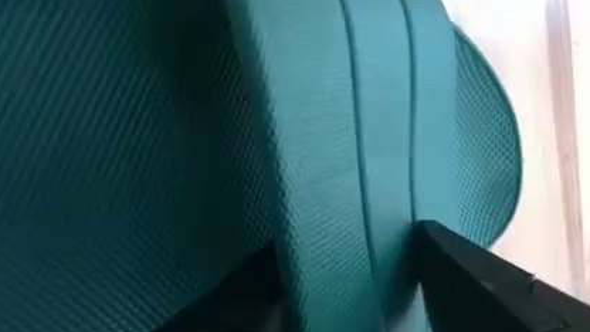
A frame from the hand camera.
Input: Estimate the distance from the camera to the teal slide at x=92, y=121.
Output: Approximately 0.092 m
Input: Given 0.17 m, is the spot at x=295, y=104 nearer the camera than that? Return a boolean.
Output: True
Input: I need to know which of the spot at x=285, y=180 and the spot at x=250, y=210 is farther from the camera.
Output: The spot at x=250, y=210
Input: Quick one: depth of the spot at x=112, y=3?
Output: Approximately 0.090 m
Input: I want to know how far the spot at x=109, y=173 is from the camera.
Output: Approximately 0.094 m
